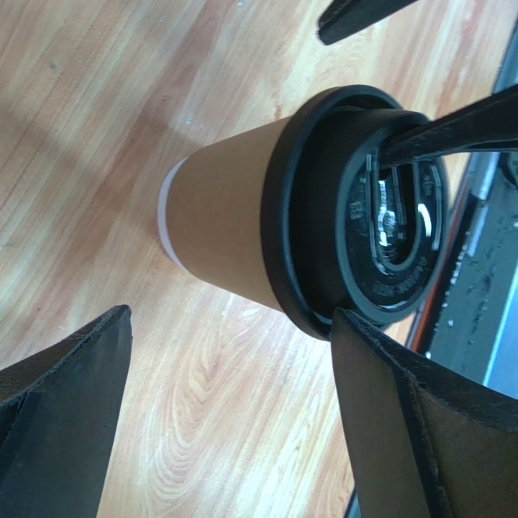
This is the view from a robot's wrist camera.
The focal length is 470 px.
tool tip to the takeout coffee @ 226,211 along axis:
3.7 cm
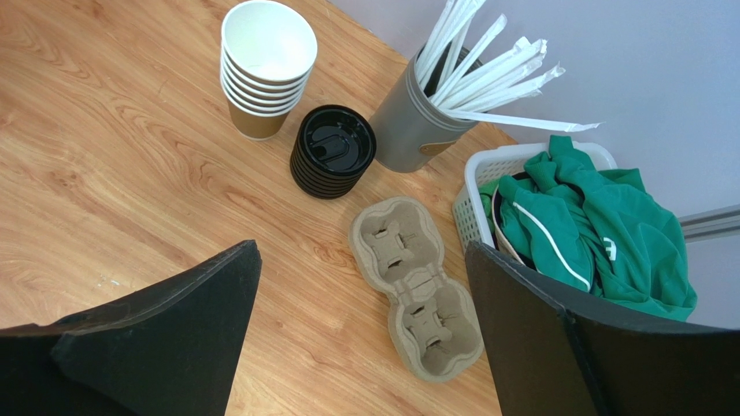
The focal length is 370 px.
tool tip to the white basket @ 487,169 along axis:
26.5 cm
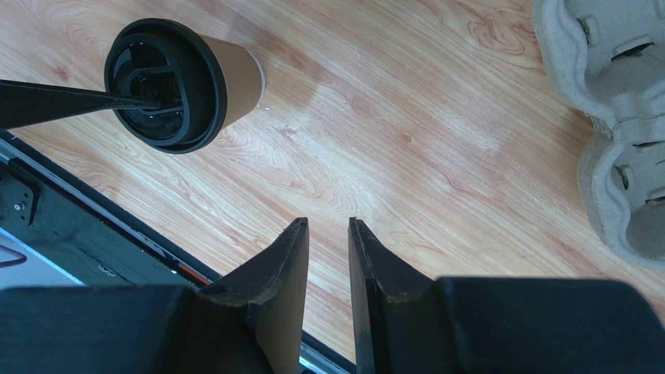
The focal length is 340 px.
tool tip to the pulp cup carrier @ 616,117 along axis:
7.8 cm
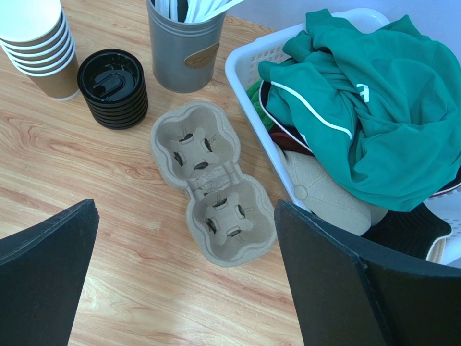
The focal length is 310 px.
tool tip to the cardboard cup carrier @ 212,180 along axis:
15.2 cm
